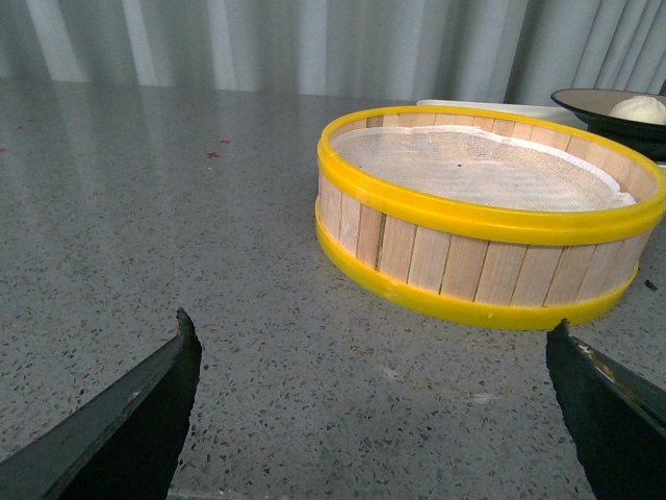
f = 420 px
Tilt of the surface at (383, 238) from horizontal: 89°
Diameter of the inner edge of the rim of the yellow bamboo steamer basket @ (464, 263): 215 millimetres
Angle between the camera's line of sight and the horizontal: 31°
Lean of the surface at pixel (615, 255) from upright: 1°
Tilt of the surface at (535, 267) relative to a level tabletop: 89°
